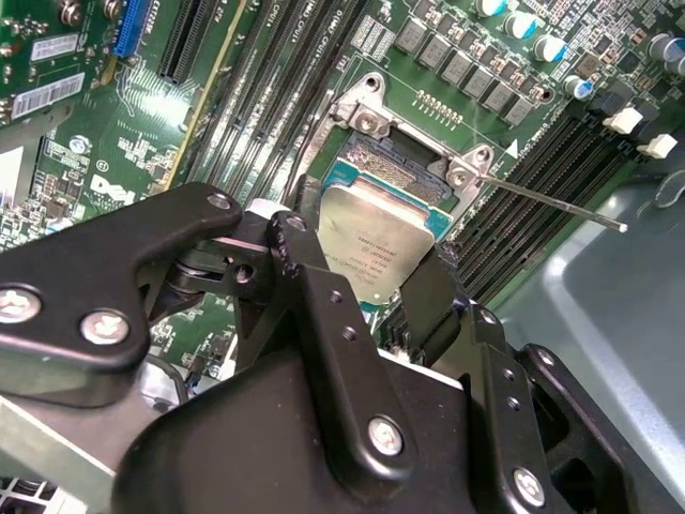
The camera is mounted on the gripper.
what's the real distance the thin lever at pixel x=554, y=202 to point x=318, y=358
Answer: approximately 10.5 cm
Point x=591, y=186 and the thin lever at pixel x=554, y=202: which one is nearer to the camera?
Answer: the thin lever at pixel x=554, y=202
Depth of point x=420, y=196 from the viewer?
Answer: approximately 18.8 cm
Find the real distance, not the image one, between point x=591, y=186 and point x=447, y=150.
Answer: approximately 6.7 cm
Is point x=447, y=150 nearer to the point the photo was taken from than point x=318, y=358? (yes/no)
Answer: no
